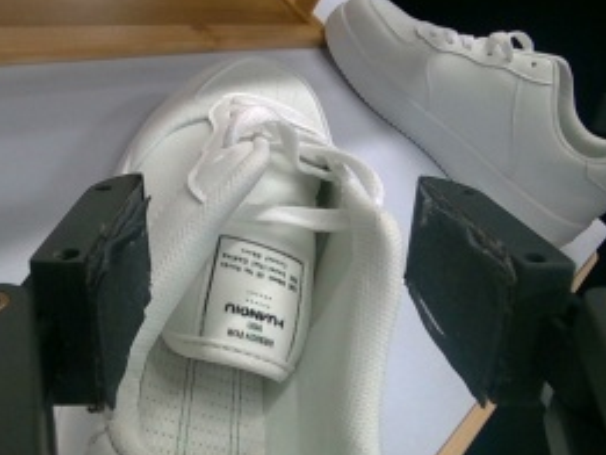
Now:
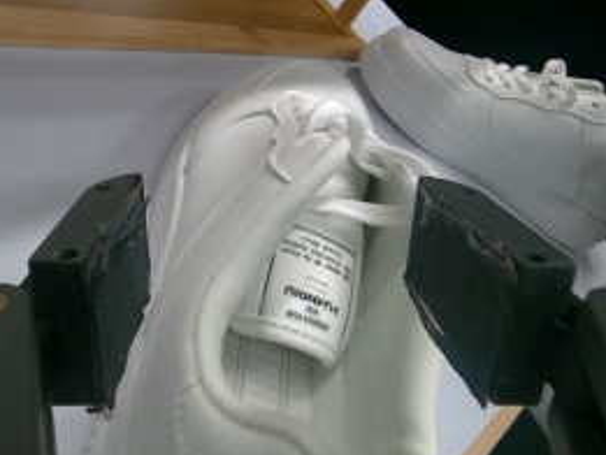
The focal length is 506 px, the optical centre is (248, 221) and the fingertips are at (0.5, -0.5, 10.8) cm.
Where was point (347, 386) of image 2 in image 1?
[300, 400]
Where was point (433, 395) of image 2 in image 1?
[374, 412]
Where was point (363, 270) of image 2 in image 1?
[314, 278]
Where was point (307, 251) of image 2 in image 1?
[248, 264]
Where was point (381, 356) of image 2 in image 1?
[328, 370]
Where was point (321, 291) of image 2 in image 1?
[264, 305]
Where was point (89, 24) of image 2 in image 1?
[45, 37]
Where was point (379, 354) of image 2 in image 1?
[326, 368]
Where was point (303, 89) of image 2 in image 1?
[247, 89]
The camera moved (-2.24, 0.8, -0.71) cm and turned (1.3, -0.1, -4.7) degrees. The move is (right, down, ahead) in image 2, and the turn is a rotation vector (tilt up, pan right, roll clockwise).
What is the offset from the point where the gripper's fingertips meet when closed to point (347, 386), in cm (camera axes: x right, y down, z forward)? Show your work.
In image 1: (300, 400)
Lens distortion: small
Corrected for the turn = (300, 400) rotated by (-1.3, 0.1, 4.7) degrees = (286, 417)
Shift in x = 286 - 347 = -61 px
Pixels from centre = 286 - 248 = 38 px
Depth = (focal length * move right - pixels from centre * move ahead) / shift = (506 * (-2.24) - 38 * (-0.71)) / (-61) = (-1133.44 - (-26.98)) / (-61) = -1106.46 / (-61) = 18.1 cm
Right of the camera = (x - centre x) * depth / focal length = (347 - 248) * 18.1 / 506 = 3.5 cm
Down from the camera = (y - centre y) * depth / focal length = (386 - 221) * 18.1 / 506 = 5.9 cm
Offset = (right, down, depth) - fingertips = (3.5, 5.9, 18.1) - (0.5, -0.5, 10.8) = (3.0, 6.4, 7.3) cm
If I closed now, would that point be between the fingertips? no
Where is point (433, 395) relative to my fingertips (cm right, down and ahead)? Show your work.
In image 1: (374, 412)
Lens distortion: small
Corrected for the turn = (374, 412) rotated by (-1.3, 0.1, 4.7) degrees = (359, 435)
Shift in x = 359 - 433 = -74 px
Pixels from centre = 359 - 248 = 111 px
Depth = (focal length * move right - pixels from centre * move ahead) / shift = (506 * (-2.24) - 111 * (-0.71)) / (-74) = (-1133.44 - (-78.81)) / (-74) = -1054.63 / (-74) = 14.3 cm
Right of the camera = (x - centre x) * depth / focal length = (433 - 248) * 14.3 / 506 = 5.2 cm
Down from the camera = (y - centre y) * depth / focal length = (395 - 221) * 14.3 / 506 = 4.9 cm
Offset = (right, down, depth) - fingertips = (5.2, 4.9, 14.3) - (0.5, -0.5, 10.8) = (4.7, 5.4, 3.5) cm
If I closed now, would that point be between the fingertips? no
